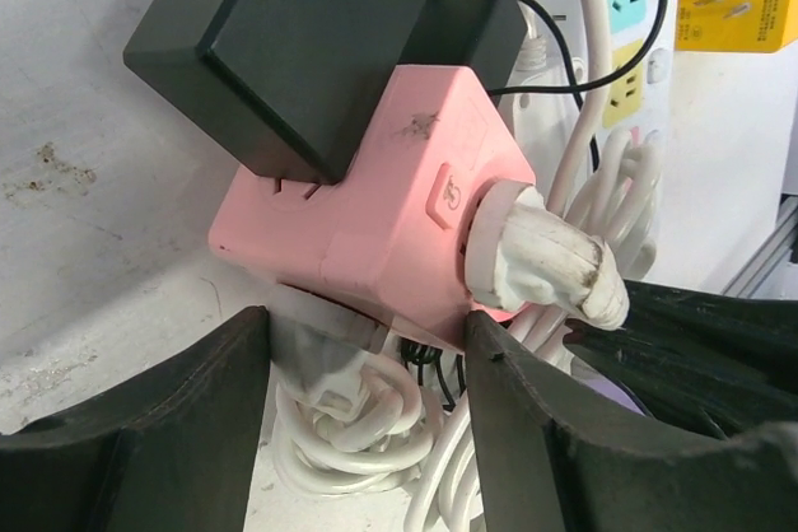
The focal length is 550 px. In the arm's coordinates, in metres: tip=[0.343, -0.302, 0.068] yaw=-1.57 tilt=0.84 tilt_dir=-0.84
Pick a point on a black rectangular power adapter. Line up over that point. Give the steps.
Black rectangular power adapter: pixel (266, 45)
Spot straight below the gripper: (366, 318)
Gap right in the image ≈ -0.027 m
Gap up in the image ≈ 0.069 m
Image right, in the arm's axes = (cos(yaw), sin(yaw)) = (cos(-1.57), sin(-1.57)) = (0.001, -1.000)
Image up, in the arm's axes = (-sin(yaw), cos(yaw)) = (1.000, 0.001)
Move = gap right * image right + gap up * image up = -0.027 * (0.001, -1.000) + 0.069 * (1.000, 0.001) = (0.069, 0.027) m
Target = tip + move = (0.343, -0.302) + (0.069, 0.027) = (0.412, -0.275) m
Length of the move = sqrt(0.069^2 + 0.027^2) = 0.074 m
Lined up to begin with (within 0.02 m)? 0.074 >= 0.02, so no
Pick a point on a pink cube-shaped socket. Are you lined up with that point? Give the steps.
Pink cube-shaped socket: pixel (359, 239)
Spot straight below the gripper: (366, 318)
Gap right in the image ≈ -0.015 m
Gap up in the image ≈ 0.030 m
Image right, in the arm's axes = (cos(yaw), sin(yaw)) = (cos(-1.57), sin(-1.57)) = (0.001, -1.000)
Image up, in the arm's axes = (-sin(yaw), cos(yaw)) = (1.000, 0.001)
Move = gap right * image right + gap up * image up = -0.015 * (0.001, -1.000) + 0.030 * (1.000, 0.001) = (0.030, 0.015) m
Target = tip + move = (0.343, -0.302) + (0.030, 0.015) = (0.373, -0.287) m
Length of the move = sqrt(0.030^2 + 0.015^2) = 0.034 m
Lined up (within 0.02 m)? 0.034 >= 0.02, so no
